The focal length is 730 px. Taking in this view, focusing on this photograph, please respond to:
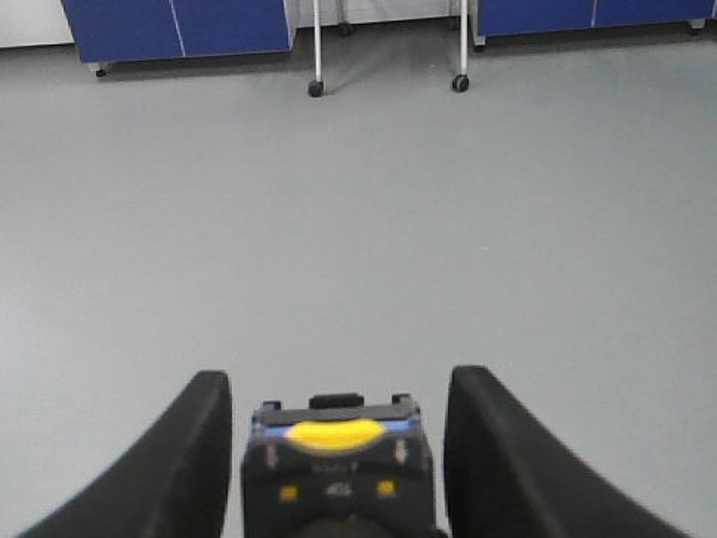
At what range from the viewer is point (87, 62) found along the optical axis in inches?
105.72

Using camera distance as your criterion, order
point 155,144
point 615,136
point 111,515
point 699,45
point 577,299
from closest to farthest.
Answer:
1. point 111,515
2. point 577,299
3. point 615,136
4. point 155,144
5. point 699,45

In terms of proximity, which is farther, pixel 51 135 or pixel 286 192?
pixel 51 135

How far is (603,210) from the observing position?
183.8cm

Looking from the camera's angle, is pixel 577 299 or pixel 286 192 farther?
pixel 286 192

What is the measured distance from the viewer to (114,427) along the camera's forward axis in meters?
1.434

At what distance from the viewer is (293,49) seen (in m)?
2.829

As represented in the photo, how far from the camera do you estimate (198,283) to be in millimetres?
1749

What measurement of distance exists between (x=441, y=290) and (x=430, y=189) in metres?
0.411

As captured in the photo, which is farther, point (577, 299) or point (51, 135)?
point (51, 135)

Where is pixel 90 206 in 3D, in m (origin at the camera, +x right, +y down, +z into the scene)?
(-0.762, -0.179, 2.064)

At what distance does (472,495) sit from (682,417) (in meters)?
1.386

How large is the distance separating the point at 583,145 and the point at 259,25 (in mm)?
1224

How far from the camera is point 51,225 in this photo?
2.006 m

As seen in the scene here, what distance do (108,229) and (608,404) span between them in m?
1.323

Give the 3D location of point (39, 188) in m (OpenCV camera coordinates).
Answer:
(-0.954, -0.241, 2.165)

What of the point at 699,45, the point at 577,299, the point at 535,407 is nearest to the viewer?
the point at 535,407

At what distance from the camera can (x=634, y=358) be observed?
1461mm

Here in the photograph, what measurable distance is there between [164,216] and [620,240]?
1.176 metres

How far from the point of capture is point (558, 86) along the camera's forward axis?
2.382 metres

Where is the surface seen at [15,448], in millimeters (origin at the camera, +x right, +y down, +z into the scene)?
(-659, 344, 1418)

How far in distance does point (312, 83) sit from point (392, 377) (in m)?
1.360

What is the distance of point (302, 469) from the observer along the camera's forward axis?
0.116 metres
